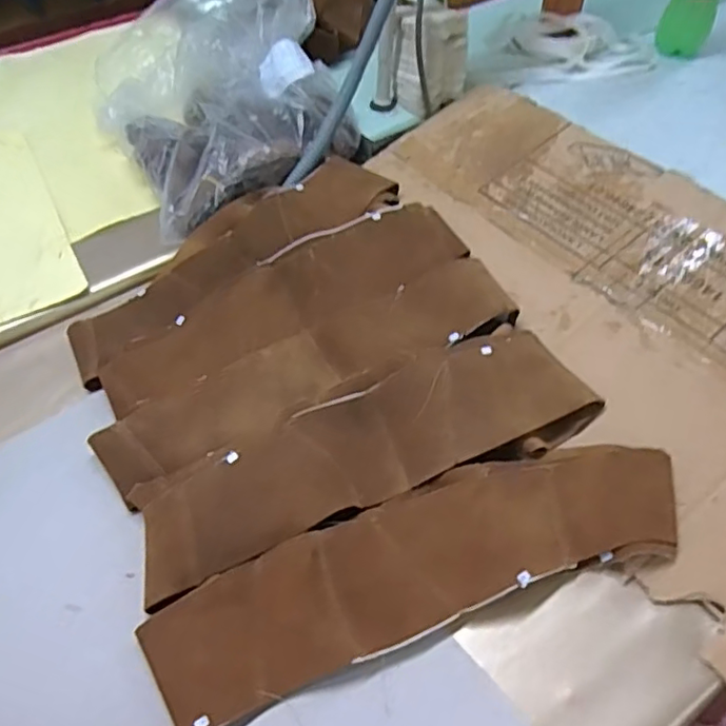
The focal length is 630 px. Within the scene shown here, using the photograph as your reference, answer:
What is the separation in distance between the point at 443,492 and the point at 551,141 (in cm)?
41.0

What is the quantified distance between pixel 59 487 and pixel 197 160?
0.345 m

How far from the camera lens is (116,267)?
0.615 m

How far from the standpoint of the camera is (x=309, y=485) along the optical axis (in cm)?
43.7

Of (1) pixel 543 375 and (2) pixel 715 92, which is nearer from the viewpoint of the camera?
(1) pixel 543 375

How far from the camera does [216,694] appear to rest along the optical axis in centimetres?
37.4

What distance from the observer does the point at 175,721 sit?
368 mm

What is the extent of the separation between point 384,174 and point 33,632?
509 millimetres

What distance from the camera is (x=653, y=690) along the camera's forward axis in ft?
1.273

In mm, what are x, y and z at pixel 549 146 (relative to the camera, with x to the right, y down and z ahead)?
(191, -222, 651)

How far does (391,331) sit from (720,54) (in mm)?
621

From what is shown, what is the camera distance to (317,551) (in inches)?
16.40

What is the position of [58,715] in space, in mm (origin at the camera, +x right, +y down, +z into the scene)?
(-186, 215, 384)

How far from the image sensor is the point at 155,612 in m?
0.405

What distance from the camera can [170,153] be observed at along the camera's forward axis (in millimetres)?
639

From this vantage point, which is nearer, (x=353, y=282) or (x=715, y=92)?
(x=353, y=282)

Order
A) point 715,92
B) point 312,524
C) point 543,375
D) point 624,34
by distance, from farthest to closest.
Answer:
point 624,34 → point 715,92 → point 543,375 → point 312,524

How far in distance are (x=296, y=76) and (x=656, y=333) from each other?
0.440 metres

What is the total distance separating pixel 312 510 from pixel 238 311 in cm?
19.7

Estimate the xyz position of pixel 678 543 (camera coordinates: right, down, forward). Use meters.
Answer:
(0.211, 0.120, 0.433)

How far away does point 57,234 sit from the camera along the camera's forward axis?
63.3 centimetres

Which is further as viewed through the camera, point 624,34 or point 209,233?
point 624,34

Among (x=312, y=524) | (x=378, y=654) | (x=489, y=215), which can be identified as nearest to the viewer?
(x=378, y=654)
